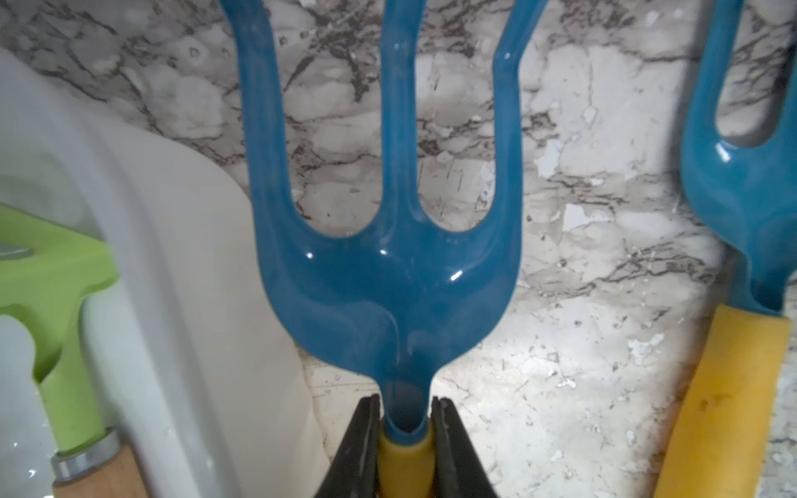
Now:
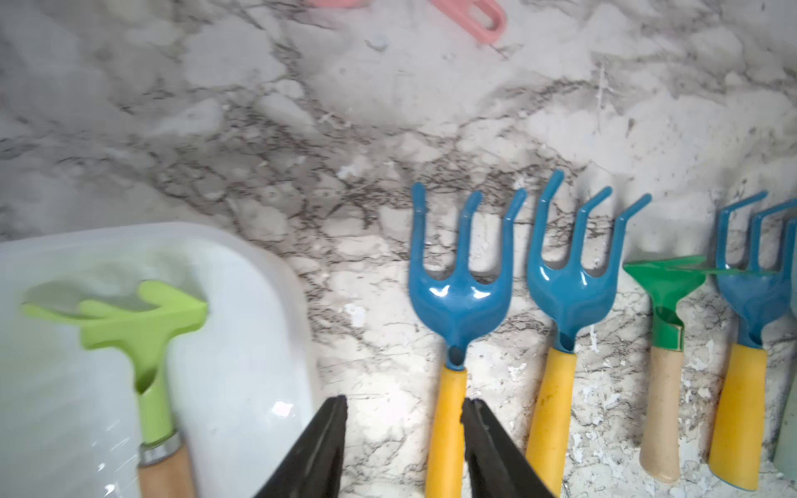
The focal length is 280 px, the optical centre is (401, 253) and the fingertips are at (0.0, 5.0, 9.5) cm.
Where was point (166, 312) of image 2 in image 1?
[63, 261]
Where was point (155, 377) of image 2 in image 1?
[58, 359]
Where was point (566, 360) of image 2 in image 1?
[767, 329]
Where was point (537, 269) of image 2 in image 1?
[704, 154]
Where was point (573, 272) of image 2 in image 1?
[783, 154]
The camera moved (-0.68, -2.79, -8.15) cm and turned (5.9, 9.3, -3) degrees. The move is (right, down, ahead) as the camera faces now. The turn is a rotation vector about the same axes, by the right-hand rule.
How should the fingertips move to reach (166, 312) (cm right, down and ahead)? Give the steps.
In image 1: (63, 261)
Lens distortion: small
With the camera's turn undone = (63, 261) rotated by (-5.9, -9.3, 3) degrees = (-81, 272)
Parallax in x = -81 − 166 = -247 px
Pixels from centre = -81 − 401 = -482 px
Depth = (focal length × move right − pixels from centre × move ahead) / parallax = (280 × (-0.68) − (-482) × (-8.15)) / (-247) = (-190.4 − 3928.3) / (-247) = -4118.7 / (-247) = 16.7 cm
Right of the camera ≈ -14.1 cm
Down from the camera ≈ 3.3 cm
Offset = (right, down, depth) − fingertips = (-14.1, 3.3, 16.7) − (0.0, 5.0, 9.5) = (-14.1, -1.7, 7.2) cm
Between the fingers? no
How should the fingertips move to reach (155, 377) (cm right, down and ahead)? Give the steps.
In image 1: (58, 359)
Lens distortion: small
With the camera's turn undone = (58, 359) rotated by (-5.9, -9.3, 3) degrees = (-119, 403)
Parallax in x = -119 − 155 = -274 px
Pixels from centre = -119 − 401 = -520 px
Depth = (focal length × move right − pixels from centre × move ahead) / parallax = (280 × (-0.68) − (-520) × (-8.15)) / (-274) = (-190.4 − 4238) / (-274) = -4428.4 / (-274) = 16.2 cm
Right of the camera ≈ -14.4 cm
Down from the camera ≈ 6.8 cm
Offset = (right, down, depth) − fingertips = (-14.4, 6.8, 16.2) − (0.0, 5.0, 9.5) = (-14.4, 1.8, 6.7) cm
Between the fingers? no
